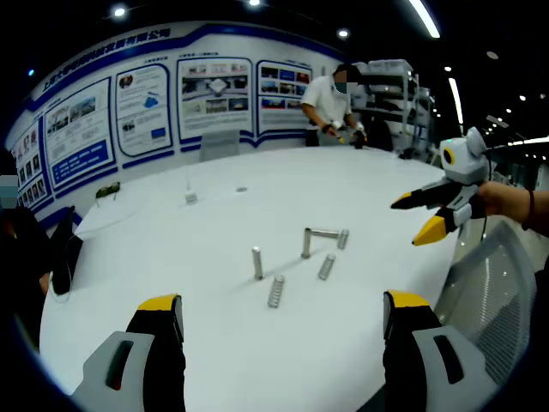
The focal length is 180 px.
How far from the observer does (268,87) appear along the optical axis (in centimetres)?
207.6

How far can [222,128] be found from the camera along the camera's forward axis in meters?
2.041

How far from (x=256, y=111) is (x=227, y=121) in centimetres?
42.8

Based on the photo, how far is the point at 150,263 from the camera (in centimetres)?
28.2

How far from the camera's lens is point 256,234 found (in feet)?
1.238

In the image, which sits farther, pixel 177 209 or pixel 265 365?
pixel 177 209

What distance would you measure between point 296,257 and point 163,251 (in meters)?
0.273

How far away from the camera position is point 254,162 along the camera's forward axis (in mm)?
938

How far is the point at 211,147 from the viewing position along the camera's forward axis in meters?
1.731

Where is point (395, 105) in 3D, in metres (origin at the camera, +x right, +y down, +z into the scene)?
(1.537, -1.399, 1.750)

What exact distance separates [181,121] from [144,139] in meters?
0.492

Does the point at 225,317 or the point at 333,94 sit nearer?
the point at 225,317

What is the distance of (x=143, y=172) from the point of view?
5.595 ft

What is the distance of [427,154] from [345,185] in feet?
11.101

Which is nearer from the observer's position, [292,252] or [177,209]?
[292,252]

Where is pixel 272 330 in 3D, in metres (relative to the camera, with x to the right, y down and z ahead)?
(-0.009, 0.150, 0.194)

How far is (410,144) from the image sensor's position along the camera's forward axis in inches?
71.89

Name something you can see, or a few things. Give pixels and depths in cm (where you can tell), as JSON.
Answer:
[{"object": "wall posters", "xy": [215, 86], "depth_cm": 172.0}, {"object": "ceiling strip lights", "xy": [426, 17]}]
